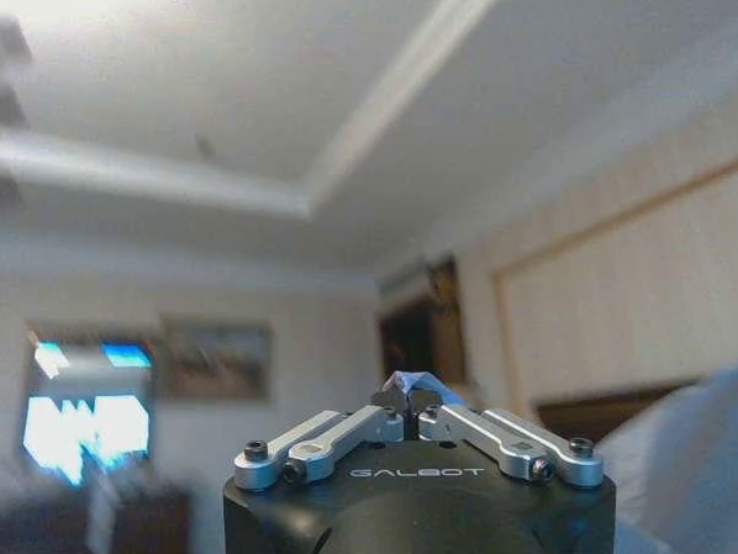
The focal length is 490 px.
Is the point at (x=613, y=183) more distant from the camera than 4 ft? (yes/no)
=> yes
What's the depth of the point at (x=46, y=189) in this frame? (Unit: feet) Roughly is fine.
=> 9 ft
From this vantage point, how far off is the point at (x=122, y=241)? (Unit: feet) Roughly is fine.
=> 11 ft
Tell me how far into the scene the point at (x=277, y=20) sits, measured from the camera. (Unit: feet) Roughly is fine.
=> 6 ft
Note to self: check how much farther the point at (x=223, y=222) is from the camera than the point at (x=665, y=278). (Unit: feet) Roughly is fine.
=> 4 ft
